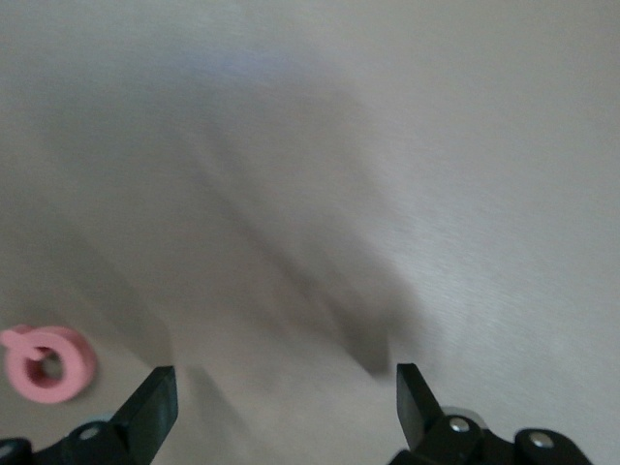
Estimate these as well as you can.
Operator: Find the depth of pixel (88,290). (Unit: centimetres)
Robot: Estimated at 15.8 centimetres.
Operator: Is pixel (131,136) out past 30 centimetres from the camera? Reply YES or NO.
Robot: NO
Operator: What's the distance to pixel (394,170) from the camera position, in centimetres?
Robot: That's 14.9 centimetres.
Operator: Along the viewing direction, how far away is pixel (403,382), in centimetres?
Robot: Estimated at 13.5 centimetres.
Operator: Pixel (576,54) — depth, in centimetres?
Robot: Roughly 14.3 centimetres.
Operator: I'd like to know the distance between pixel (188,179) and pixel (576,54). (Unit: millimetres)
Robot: Estimated: 159 millimetres.
